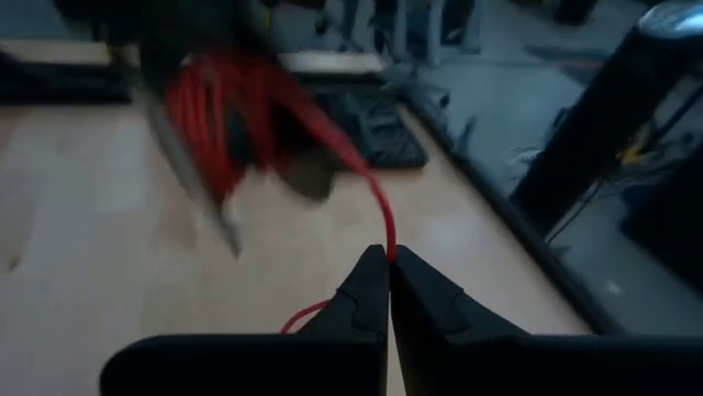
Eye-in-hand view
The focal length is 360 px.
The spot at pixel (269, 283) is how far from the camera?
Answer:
32 centimetres
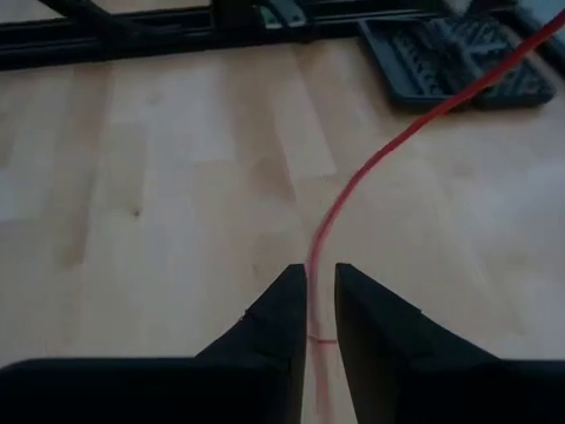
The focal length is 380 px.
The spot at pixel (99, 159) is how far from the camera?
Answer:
36 centimetres
